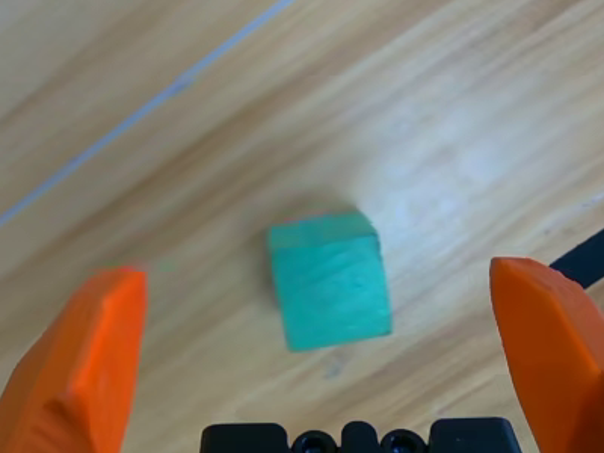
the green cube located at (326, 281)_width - 4 cm
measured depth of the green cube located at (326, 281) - 22 cm
